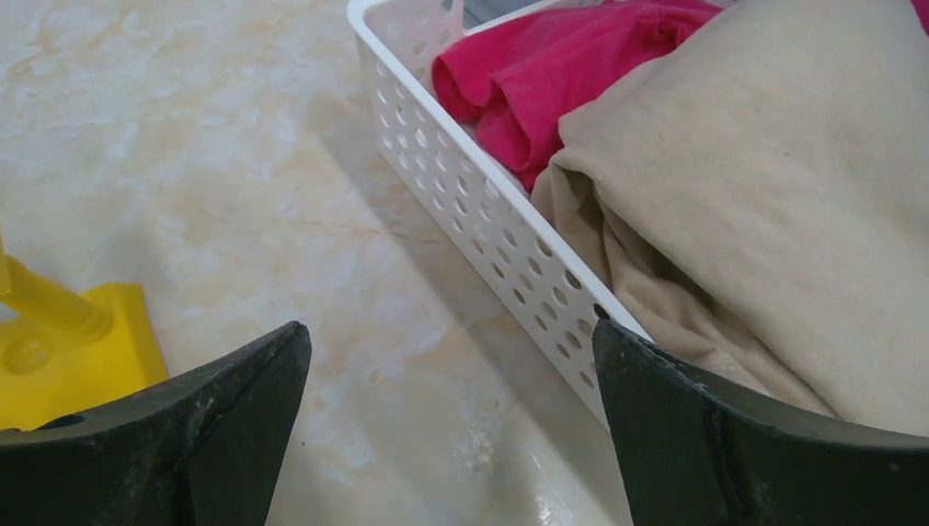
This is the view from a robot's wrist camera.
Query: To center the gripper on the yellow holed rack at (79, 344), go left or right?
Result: Looks like left.
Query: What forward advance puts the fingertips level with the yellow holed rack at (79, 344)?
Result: 1.7 cm from the fingertips.
